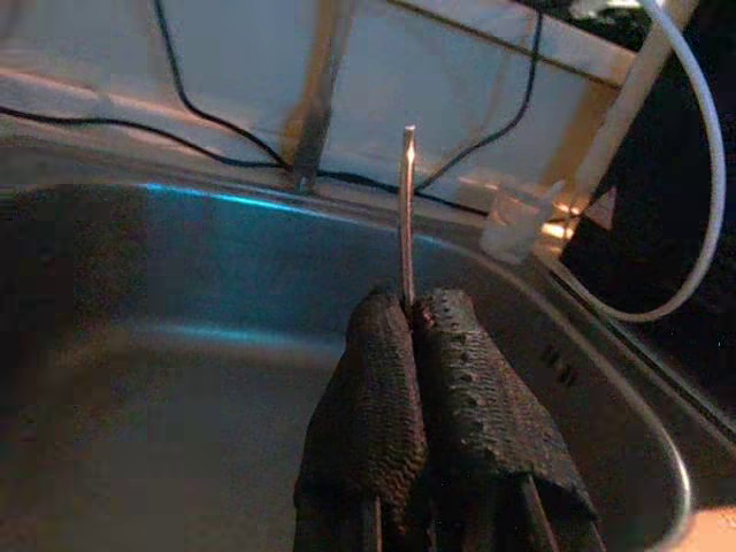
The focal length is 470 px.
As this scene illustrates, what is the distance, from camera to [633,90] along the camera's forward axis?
0.474 metres

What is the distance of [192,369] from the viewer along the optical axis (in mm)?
456

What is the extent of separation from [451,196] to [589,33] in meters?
0.232

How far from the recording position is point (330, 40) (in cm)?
42.9

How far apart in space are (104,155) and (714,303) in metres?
0.537

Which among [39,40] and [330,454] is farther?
[39,40]

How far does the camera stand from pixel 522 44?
49.7 cm

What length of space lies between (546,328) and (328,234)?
0.761 feet

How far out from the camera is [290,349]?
512 mm

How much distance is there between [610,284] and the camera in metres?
0.470

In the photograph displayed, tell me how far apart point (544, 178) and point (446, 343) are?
0.595 m

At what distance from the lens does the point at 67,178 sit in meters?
0.368

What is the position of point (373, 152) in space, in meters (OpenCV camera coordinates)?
(0.006, -0.153, 0.549)

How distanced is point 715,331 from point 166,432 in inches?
18.36

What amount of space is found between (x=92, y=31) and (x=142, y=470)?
38.5cm

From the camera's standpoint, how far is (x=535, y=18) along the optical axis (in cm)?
48.2

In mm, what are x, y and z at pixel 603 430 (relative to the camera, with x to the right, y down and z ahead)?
(185, 117, 361)

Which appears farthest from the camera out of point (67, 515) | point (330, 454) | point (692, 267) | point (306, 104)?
point (306, 104)

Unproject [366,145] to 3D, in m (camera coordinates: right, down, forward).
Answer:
(-0.002, -0.159, 0.543)

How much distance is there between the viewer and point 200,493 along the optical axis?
368mm

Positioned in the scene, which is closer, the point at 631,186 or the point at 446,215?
the point at 631,186

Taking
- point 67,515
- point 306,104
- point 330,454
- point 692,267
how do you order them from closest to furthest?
point 330,454, point 67,515, point 692,267, point 306,104

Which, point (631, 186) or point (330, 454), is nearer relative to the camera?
point (330, 454)
